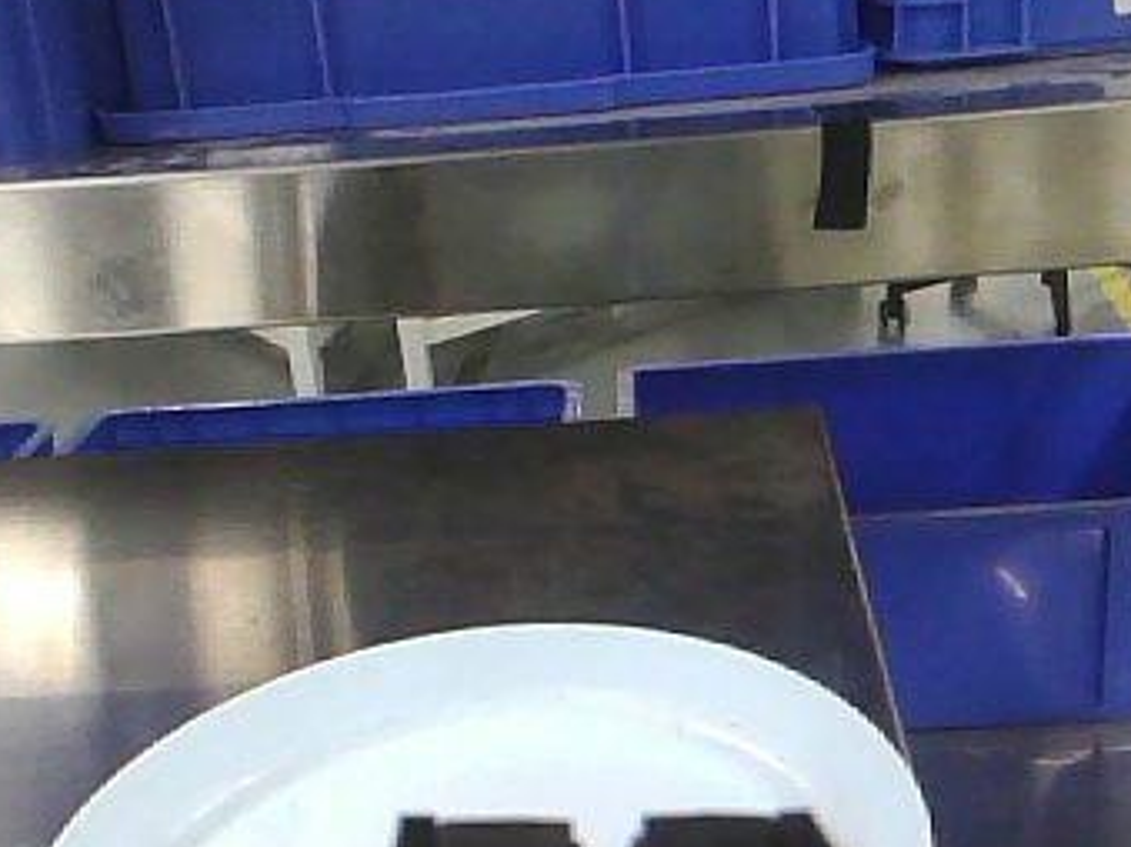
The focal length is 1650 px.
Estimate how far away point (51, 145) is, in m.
0.698
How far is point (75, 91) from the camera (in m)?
0.720
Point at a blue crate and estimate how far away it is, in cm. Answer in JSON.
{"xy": [1082, 508], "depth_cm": 107.4}
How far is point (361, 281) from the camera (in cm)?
60.2
